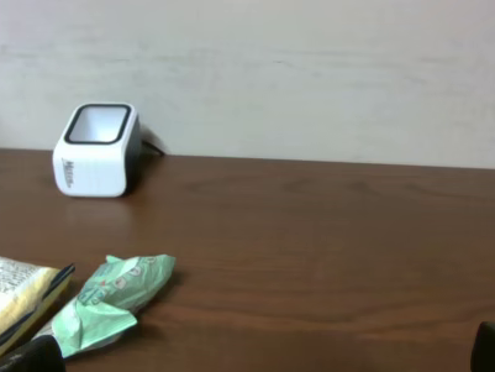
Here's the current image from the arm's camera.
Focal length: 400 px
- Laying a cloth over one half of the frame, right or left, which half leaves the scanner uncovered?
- right
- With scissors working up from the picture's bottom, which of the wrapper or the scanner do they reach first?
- the wrapper
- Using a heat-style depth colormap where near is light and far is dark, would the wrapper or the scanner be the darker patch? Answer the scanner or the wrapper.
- the scanner
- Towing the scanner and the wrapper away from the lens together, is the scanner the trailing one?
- no
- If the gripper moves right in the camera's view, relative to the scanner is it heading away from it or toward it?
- away from it
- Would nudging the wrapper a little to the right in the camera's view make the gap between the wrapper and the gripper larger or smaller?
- smaller
